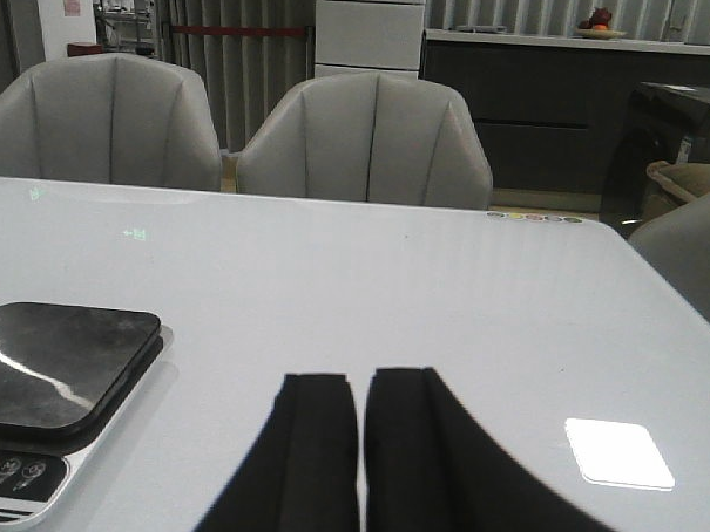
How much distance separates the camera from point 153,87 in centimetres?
114.7

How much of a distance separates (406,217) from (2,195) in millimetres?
581

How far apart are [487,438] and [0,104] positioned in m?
1.269

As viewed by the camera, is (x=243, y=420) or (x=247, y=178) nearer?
(x=243, y=420)

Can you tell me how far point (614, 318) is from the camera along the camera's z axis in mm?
582

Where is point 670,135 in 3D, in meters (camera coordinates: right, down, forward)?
(0.954, -0.396, 1.768)

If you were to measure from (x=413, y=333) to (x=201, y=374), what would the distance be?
192 mm

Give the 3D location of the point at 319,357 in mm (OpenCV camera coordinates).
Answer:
(-30, 77, 486)

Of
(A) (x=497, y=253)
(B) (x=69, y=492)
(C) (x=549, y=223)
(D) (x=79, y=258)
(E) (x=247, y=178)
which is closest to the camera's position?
(B) (x=69, y=492)

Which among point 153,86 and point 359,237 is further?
point 153,86

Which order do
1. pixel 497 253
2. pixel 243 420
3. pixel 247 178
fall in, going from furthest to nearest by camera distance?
pixel 247 178
pixel 497 253
pixel 243 420

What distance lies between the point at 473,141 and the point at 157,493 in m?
0.873

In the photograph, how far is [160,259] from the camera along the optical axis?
654mm

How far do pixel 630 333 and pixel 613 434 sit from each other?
0.167 m

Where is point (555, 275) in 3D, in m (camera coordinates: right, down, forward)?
(0.230, 0.011, 0.668)

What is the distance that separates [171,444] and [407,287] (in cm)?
31.4

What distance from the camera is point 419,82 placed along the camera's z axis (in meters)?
1.162

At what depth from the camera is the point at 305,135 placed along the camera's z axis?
114.6 centimetres

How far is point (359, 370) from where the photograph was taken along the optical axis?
1.545 feet

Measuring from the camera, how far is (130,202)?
2.722 ft

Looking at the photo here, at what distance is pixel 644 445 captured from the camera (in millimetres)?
409

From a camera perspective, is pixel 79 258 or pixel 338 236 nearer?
pixel 79 258

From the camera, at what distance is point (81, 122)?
116.2 cm
